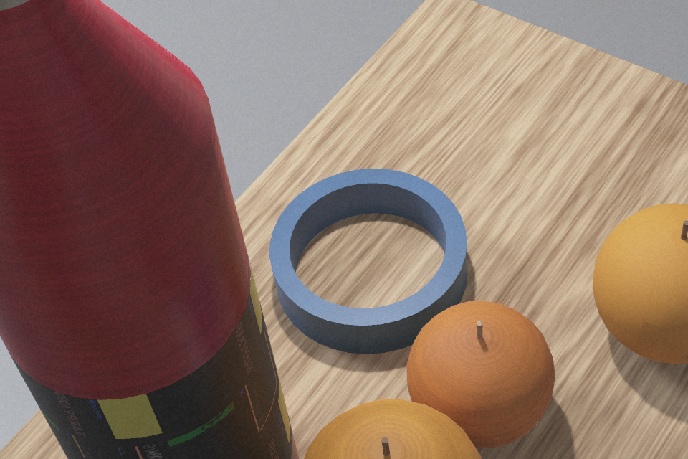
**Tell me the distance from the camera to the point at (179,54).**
About 1847 mm.

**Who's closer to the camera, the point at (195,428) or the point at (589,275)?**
The point at (195,428).

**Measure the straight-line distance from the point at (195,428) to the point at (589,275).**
About 250 mm.

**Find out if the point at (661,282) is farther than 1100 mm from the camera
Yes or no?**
No.

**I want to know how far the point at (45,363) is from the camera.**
About 393 mm.

